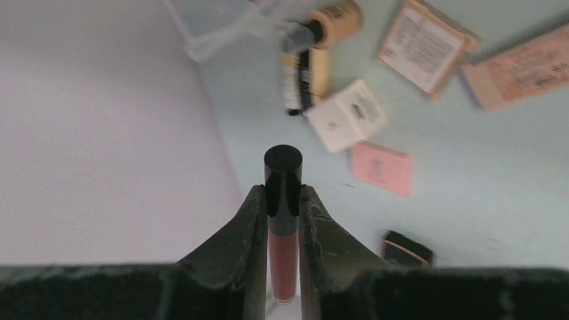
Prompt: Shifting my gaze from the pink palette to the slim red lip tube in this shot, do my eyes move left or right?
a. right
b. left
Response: b

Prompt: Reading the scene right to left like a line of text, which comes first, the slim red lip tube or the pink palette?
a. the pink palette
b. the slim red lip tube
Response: a

